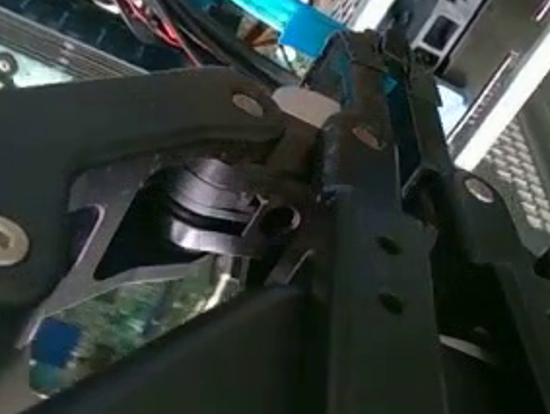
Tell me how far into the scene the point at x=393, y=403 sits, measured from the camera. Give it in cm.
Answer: The point at x=393, y=403 lies at roughly 7.0 cm from the camera.
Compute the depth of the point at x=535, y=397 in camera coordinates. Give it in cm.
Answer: Along the camera's viewing axis, the point at x=535, y=397 is 8.1 cm out.
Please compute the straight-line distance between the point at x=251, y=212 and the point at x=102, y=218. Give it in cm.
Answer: distance from the point at x=251, y=212 to the point at x=102, y=218 is roughly 2.2 cm
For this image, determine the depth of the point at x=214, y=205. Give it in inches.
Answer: The point at x=214, y=205 has a depth from the camera of 4.3 in.
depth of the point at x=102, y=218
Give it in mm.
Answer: From the viewpoint of this photo, the point at x=102, y=218 is 97 mm away.
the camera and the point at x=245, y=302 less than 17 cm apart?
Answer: yes
